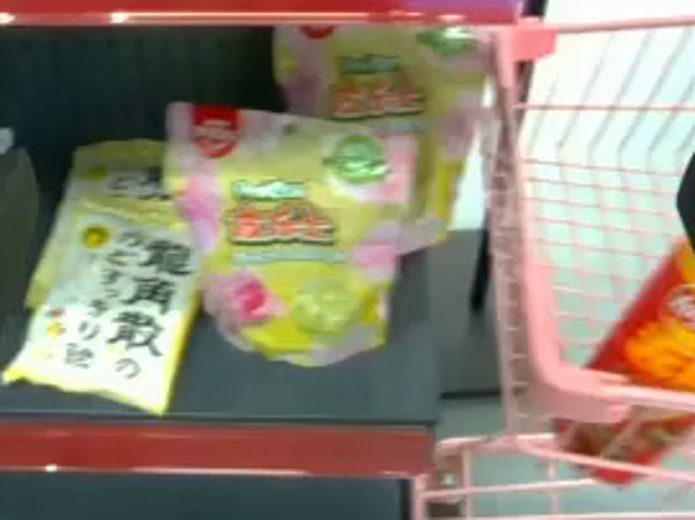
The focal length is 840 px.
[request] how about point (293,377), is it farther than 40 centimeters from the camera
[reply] Yes
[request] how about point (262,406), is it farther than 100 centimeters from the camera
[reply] No
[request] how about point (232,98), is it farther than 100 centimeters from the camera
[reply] No
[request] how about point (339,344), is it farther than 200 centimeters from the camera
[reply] No
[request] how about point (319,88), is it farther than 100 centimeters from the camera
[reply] No
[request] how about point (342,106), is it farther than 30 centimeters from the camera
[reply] Yes
